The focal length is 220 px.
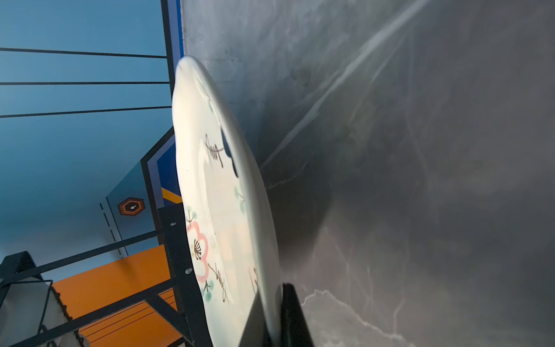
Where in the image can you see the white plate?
(214,198)

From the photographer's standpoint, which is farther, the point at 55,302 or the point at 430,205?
the point at 55,302

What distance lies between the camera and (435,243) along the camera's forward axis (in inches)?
3.02

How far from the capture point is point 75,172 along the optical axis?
344 mm

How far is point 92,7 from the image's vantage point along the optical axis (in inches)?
10.15

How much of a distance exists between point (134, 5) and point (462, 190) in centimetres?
38.1

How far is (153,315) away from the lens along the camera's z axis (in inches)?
26.46

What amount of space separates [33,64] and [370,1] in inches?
14.89

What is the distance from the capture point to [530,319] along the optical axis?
0.061m

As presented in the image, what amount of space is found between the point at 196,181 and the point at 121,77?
236mm

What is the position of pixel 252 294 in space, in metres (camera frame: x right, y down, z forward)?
(-0.014, 0.063, 0.121)

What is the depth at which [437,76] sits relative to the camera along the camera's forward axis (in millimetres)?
67

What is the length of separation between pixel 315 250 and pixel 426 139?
0.086m

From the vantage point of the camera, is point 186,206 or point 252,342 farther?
point 186,206

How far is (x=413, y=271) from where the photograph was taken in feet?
0.281

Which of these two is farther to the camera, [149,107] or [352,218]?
[149,107]

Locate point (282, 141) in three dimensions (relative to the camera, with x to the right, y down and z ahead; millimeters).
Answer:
(3, -19, 138)

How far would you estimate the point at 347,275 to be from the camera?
116 mm
